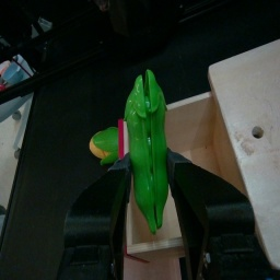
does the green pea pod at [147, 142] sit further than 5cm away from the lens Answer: yes
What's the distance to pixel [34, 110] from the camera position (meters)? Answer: 0.442m
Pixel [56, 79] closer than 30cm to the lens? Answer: no
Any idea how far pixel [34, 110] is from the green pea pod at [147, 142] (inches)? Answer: 16.9in
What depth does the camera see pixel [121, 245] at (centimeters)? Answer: 10.3cm
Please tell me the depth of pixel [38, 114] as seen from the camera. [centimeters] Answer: 43.3cm
